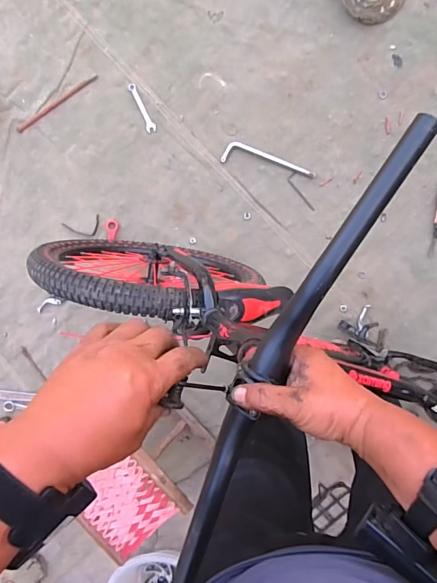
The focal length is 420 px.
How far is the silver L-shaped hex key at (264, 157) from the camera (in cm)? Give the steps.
Edges: (220, 158), (315, 175)
Real size parallel to the image plane ≈ 25.9 cm
Size in the image = √((315 - 220)² + (175 - 158)²) = 97 px
Depth = focal length · real size / size in the image = 420 · 25.9 / 97 = 112.1 cm
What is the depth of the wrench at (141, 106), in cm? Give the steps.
Edges: (131, 83), (153, 133)
Real size parallel to the image plane ≈ 15.1 cm
Size in the image = √((153 - 131)² + (133 - 83)²) = 55 px
Depth = focal length · real size / size in the image = 420 · 15.1 / 55 = 115.3 cm
